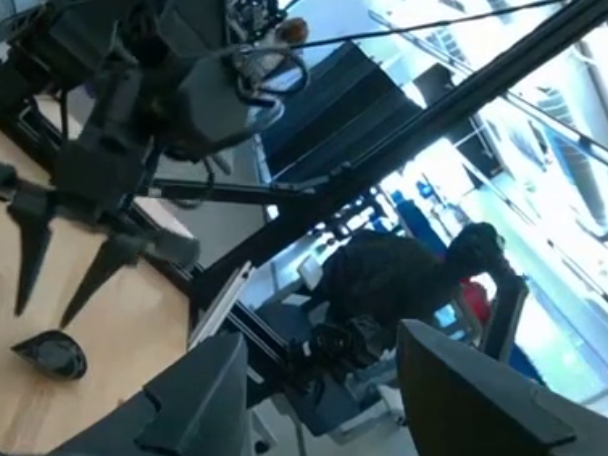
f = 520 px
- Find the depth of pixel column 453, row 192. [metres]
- It's about 5.12 metres away.
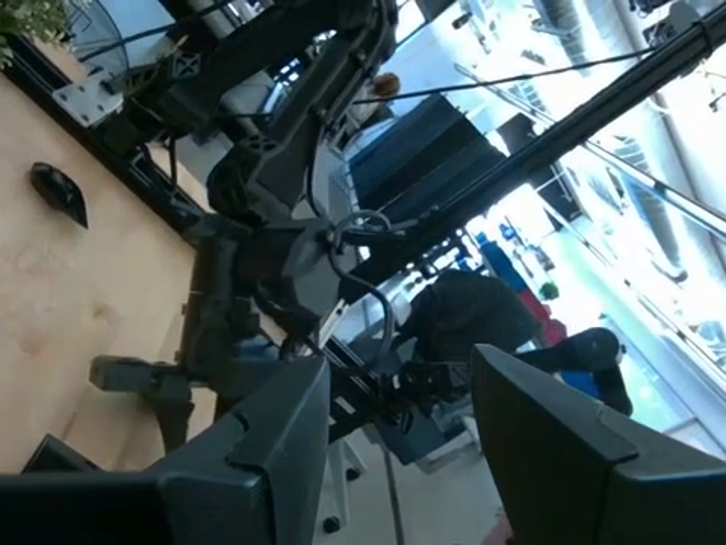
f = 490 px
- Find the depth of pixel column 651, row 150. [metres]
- It's about 4.17 metres away.
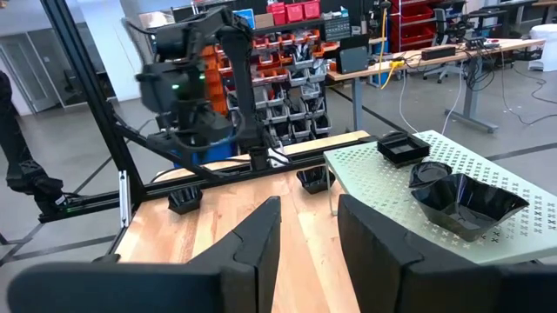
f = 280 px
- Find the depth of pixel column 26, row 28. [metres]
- It's about 4.84 metres away.
